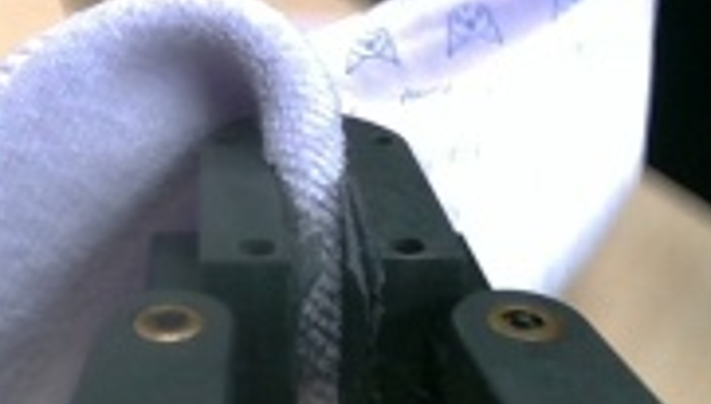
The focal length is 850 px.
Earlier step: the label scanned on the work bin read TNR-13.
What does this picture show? A dark gripper holds a folded edge of pale fabric, with a white sheet bearing small blue drawings behind it.
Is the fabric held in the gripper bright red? No, the fabric in the gripper is a pale white or light lavender colour.
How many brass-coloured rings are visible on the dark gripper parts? Two brass-coloured rings
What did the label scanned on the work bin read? TNR-13
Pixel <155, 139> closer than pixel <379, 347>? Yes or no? no
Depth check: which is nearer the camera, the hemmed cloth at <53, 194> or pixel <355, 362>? pixel <355, 362>
